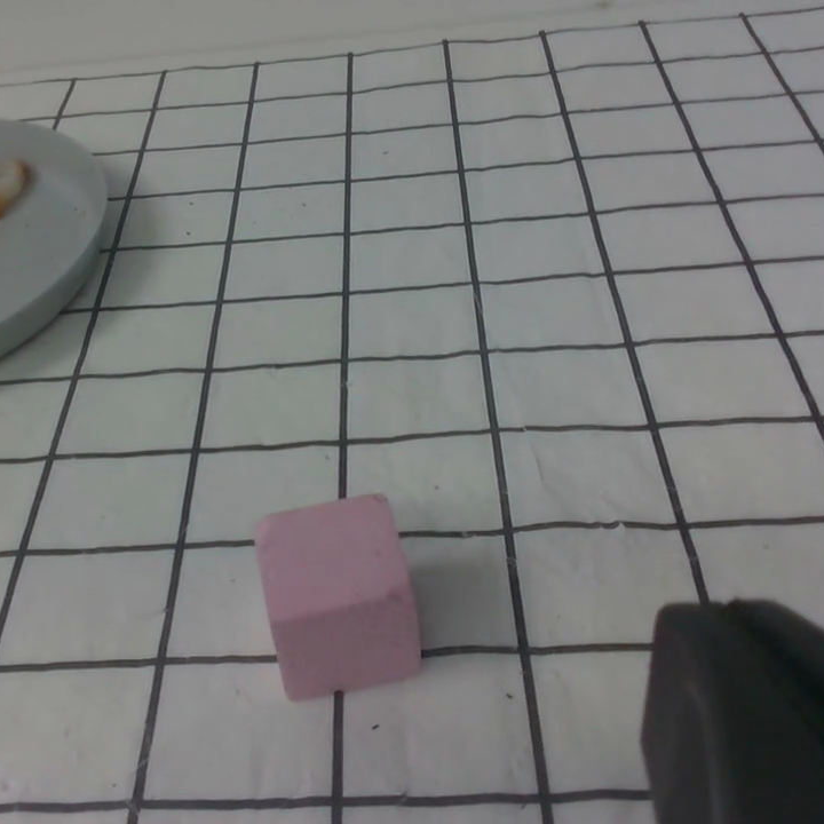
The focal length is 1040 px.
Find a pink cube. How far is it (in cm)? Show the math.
Location: (341, 594)
Opposite edges: (319, 503), (358, 688)
Size in pixels = √((358 − 319)² + (688 − 503)²) = 189 px
Physical size ≈ 4.8 cm
Distance from the camera = focal length × physical size / size in pixels = 1040 × 4.8 / 189 = 26.4 cm
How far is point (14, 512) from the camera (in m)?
0.33
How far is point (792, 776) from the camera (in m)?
0.08
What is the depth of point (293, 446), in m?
0.33
